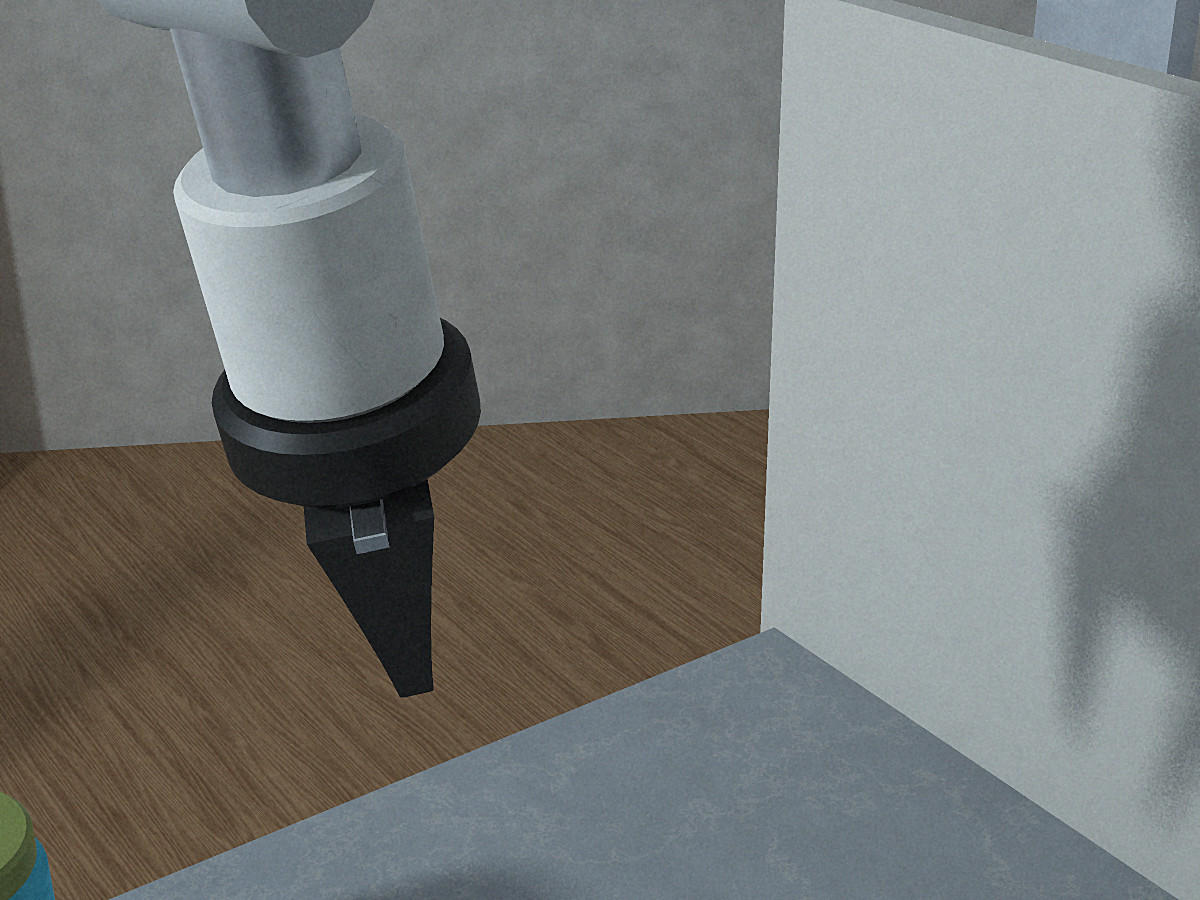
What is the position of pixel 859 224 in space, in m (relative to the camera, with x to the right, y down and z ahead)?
(0.127, -0.111, 0.894)

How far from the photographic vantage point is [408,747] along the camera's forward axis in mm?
2189

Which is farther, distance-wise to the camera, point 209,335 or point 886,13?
point 209,335

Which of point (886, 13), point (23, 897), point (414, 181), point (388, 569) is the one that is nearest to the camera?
point (388, 569)

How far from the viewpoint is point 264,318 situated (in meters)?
0.537

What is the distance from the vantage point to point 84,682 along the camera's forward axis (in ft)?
7.602

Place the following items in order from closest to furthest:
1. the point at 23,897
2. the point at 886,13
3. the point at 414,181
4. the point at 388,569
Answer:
1. the point at 388,569
2. the point at 23,897
3. the point at 886,13
4. the point at 414,181

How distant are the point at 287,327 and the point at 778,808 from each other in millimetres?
456

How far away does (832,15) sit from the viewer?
870mm

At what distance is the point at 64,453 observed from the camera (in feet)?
9.497

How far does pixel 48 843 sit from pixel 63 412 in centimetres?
100.9

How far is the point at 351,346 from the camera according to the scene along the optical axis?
54.4cm

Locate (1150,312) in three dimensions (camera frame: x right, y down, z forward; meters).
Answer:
(0.229, -0.057, 0.759)

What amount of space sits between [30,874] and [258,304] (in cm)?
28.0

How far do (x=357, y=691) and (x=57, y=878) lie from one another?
454 mm

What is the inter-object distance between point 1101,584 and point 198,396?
2248 mm

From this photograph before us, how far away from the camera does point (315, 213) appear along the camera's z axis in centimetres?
51.8

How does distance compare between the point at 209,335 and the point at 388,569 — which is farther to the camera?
the point at 209,335

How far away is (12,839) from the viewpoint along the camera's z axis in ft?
2.239

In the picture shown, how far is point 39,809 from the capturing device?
2087mm

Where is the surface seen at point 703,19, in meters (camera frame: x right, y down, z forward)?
(0.154, -0.641, 2.717)

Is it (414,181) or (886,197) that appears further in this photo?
(414,181)
